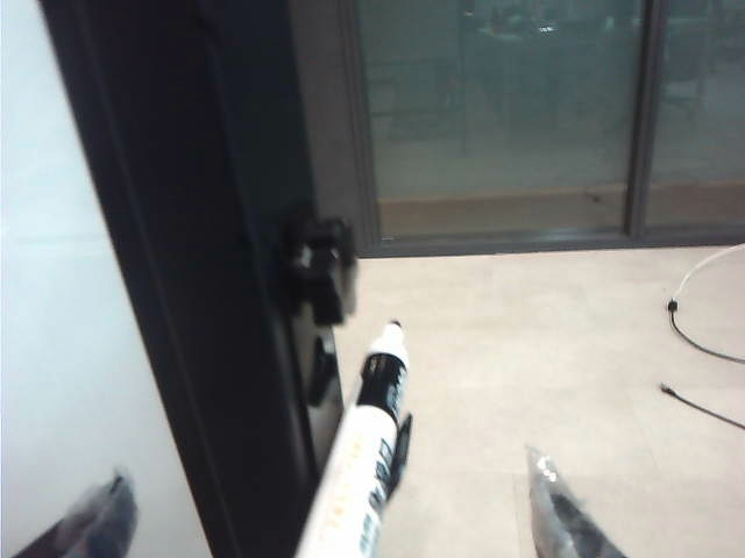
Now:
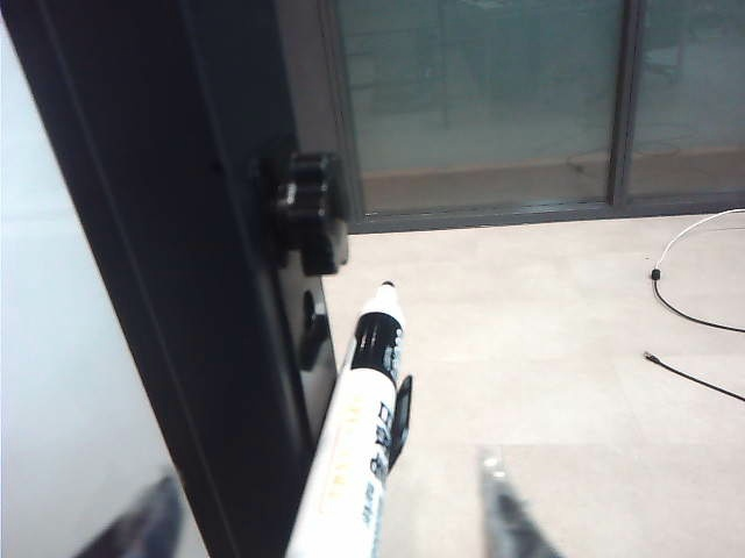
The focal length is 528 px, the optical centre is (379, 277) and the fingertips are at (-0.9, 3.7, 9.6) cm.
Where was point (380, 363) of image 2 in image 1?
[383, 401]
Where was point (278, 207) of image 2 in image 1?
[295, 268]
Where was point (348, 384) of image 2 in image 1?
[352, 420]
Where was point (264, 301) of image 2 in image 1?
[278, 344]
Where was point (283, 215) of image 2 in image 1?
[299, 276]
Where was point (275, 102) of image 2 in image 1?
[297, 176]
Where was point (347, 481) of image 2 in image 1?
[347, 512]
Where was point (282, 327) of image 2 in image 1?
[293, 366]
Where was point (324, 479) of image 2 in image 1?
[325, 509]
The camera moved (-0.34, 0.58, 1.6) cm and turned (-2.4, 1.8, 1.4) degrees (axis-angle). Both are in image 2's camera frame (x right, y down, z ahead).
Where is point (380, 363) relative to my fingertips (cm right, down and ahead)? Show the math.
In image 1: (383, 401)
Lens distortion: small, but the point shifts too little to triangulate reliably
Depth by eye ~ 12.7 cm
Right of the camera = (x - centre x) * depth / focal length = (380 - 379) * 12.7 / 528 = 0.0 cm
Down from the camera = (y - centre y) * depth / focal length = (363 - 277) * 12.7 / 528 = 2.1 cm
From the fingertips = (right, down, depth) - fingertips = (0.0, 2.1, 12.7) - (-0.9, 3.7, 9.6) = (0.9, -1.6, 3.1) cm
Between the fingers? no
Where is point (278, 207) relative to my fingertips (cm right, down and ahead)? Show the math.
In image 1: (295, 268)
Lens distortion: small
Corrected for the turn = (295, 268) rotated by (2.4, -1.8, -1.4) degrees = (277, 248)
Parallax in y = 248 - 207 = 41 px
Pixels from centre = 248 - 277 = -29 px
Depth = (focal length * move down - pixels from centre * move ahead) / parallax = (528 * 0.58 - (-29) * 1.6) / 41 = (306.24 - (-46.4)) / 41 = 352.64 / 41 = 8.6 cm
Right of the camera = (x - centre x) * depth / focal length = (278 - 379) * 8.6 / 528 = -1.6 cm
Down from the camera = (y - centre y) * depth / focal length = (207 - 277) * 8.6 / 528 = -1.1 cm
From the fingertips = (right, down, depth) - fingertips = (-1.6, -1.1, 8.6) - (-0.9, 3.7, 9.6) = (-0.7, -4.8, -1.0) cm
Between the fingers? no
